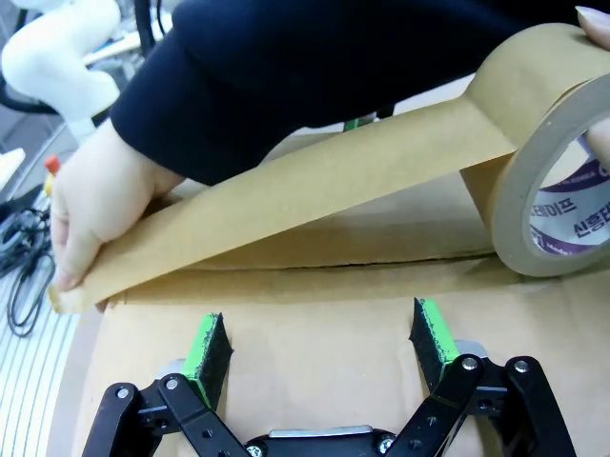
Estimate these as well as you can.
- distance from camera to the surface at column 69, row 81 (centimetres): 43.0
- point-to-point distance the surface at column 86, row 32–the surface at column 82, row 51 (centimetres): 3.5
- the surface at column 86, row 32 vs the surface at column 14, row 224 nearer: surface at column 86, row 32
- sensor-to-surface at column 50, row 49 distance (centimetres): 36.5
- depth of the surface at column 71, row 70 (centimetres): 42.6
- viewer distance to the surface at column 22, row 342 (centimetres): 47.5
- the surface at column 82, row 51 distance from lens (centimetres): 44.8
